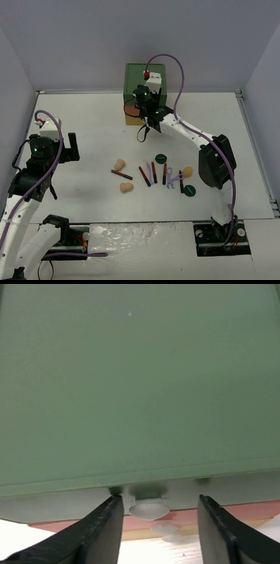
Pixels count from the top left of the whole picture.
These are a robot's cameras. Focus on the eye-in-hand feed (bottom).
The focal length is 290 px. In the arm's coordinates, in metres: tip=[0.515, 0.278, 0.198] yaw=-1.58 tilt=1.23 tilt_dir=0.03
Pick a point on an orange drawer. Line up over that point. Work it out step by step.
Orange drawer: at (244, 505)
Spot straight below the gripper: (159, 501)
Offset right in the picture ≈ 0.050 m
Offset up in the picture ≈ 0.007 m
Picture right, in the arm's axes = (cos(yaw), sin(yaw)) = (cos(-1.58), sin(-1.58)) = (-0.009, -1.000)
Picture up, in the arm's axes = (-sin(yaw), cos(yaw)) = (1.000, -0.009)
Move = offset right × picture right + offset up × picture up = 0.050 × (-0.009, -1.000) + 0.007 × (1.000, -0.009) = (0.007, -0.050) m
Goal = tip + move = (0.515, 0.278) + (0.007, -0.050) = (0.522, 0.228) m
Length of the move = √(0.007² + (-0.050)²) = 0.050 m
Lined up before the move (within 0.02 m)? 0.050 ≥ 0.02, so no
